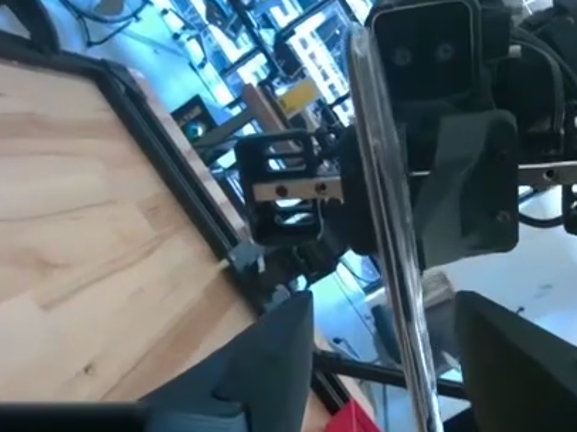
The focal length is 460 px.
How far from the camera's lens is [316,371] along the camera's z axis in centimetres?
69.4

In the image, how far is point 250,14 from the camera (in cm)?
401.7

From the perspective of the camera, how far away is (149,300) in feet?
1.582

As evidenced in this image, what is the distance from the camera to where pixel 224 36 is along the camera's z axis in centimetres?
410.3

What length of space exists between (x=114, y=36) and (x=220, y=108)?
1143mm

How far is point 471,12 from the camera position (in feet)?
0.609

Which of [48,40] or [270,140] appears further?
[48,40]

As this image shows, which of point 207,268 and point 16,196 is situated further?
point 207,268

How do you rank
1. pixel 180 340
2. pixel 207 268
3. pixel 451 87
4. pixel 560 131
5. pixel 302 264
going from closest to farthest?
pixel 560 131 → pixel 451 87 → pixel 180 340 → pixel 207 268 → pixel 302 264

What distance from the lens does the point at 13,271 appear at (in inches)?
14.36

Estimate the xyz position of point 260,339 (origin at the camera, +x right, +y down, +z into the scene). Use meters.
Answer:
(-0.004, 0.020, 0.077)

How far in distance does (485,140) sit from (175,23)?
4.395 meters

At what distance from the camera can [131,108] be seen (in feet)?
2.235

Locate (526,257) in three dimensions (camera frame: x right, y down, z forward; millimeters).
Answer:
(2293, 394, 4149)

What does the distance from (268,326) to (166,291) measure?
0.460 metres

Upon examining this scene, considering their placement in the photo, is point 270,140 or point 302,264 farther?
point 302,264

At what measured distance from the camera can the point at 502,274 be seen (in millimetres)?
4172

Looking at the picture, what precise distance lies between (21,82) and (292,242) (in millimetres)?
420

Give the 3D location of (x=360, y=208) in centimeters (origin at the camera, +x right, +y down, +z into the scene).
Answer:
(3.2, -0.3, 20.1)

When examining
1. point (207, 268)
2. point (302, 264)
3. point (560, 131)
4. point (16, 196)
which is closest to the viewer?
point (560, 131)

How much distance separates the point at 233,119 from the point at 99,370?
1.660 m

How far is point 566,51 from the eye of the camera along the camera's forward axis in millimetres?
227

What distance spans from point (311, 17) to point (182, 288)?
386.7 centimetres
